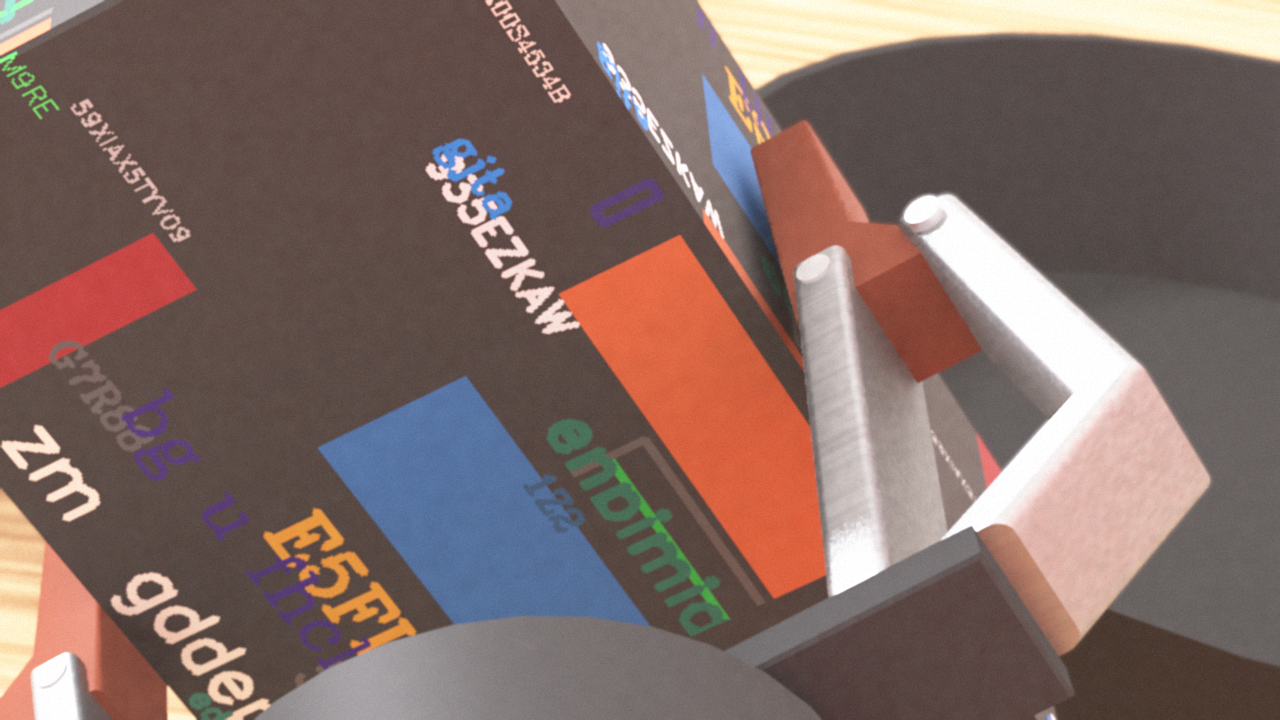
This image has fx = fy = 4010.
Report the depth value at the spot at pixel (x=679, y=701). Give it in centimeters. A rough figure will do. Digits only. 42
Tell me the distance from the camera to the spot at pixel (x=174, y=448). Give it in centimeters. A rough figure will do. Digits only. 51
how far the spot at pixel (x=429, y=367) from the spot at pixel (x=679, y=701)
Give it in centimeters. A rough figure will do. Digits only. 10
